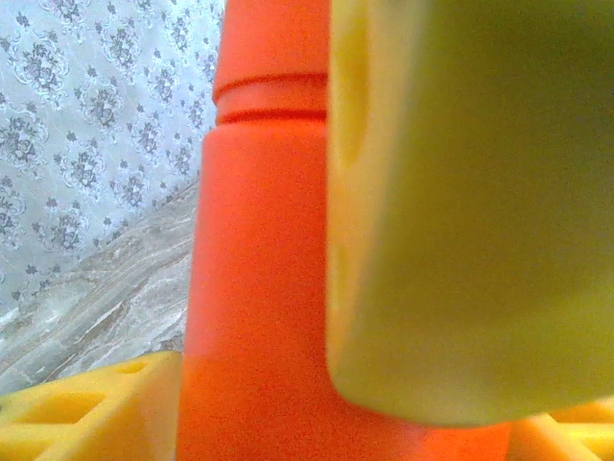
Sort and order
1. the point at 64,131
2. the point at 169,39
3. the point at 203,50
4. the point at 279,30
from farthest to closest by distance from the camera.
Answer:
the point at 203,50
the point at 169,39
the point at 64,131
the point at 279,30

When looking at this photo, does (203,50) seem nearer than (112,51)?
No

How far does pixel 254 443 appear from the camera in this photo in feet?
0.17

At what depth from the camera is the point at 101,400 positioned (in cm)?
6.9

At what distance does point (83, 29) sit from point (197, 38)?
207 millimetres

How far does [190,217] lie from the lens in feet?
1.90

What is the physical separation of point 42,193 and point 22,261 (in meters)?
0.09

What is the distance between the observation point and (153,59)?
562mm

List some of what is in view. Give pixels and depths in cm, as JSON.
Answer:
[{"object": "bottle", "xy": [259, 289], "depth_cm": 5.0}]

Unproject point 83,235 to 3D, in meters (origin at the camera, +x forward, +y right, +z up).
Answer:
(0.519, -0.316, -0.006)

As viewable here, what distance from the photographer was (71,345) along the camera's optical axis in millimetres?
388

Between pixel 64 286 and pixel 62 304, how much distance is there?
0.03m

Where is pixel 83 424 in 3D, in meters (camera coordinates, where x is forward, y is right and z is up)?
(0.059, -0.036, -0.031)

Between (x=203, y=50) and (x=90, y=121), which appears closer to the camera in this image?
(x=90, y=121)

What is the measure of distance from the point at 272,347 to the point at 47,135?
523mm

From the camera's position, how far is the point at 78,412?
68 millimetres

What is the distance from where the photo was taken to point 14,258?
444mm

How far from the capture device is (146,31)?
54.0 centimetres
